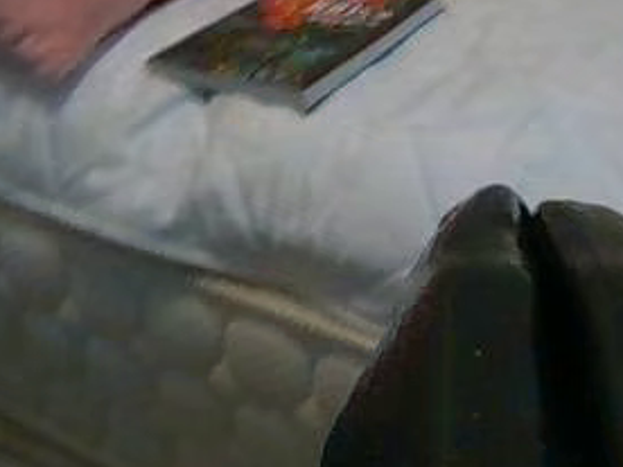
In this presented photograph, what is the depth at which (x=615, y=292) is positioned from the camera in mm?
70

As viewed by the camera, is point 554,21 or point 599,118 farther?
point 554,21

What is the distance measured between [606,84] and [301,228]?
0.219 meters

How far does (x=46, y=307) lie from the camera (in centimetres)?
71.9

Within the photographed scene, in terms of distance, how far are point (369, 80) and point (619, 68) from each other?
172mm

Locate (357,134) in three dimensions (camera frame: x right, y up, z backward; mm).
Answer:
(30, 62, -571)

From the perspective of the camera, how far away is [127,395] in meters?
0.709

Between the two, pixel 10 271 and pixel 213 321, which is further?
pixel 10 271

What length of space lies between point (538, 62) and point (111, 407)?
1.341ft

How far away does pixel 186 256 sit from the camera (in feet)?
1.990

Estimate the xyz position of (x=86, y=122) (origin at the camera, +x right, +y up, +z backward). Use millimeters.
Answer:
(-153, 78, -664)

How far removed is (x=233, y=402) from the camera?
637 millimetres

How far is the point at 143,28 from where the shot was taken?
727 mm

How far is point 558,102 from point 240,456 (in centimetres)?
32.6

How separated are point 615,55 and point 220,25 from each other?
11.74 inches

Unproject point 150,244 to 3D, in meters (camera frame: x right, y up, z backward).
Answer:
(-0.102, -0.006, -0.619)

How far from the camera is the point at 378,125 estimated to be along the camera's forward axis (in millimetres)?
574

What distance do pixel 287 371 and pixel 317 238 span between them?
9.5 cm

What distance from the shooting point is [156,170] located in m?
0.624

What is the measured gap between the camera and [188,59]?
66.2cm

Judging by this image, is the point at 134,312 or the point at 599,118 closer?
the point at 599,118
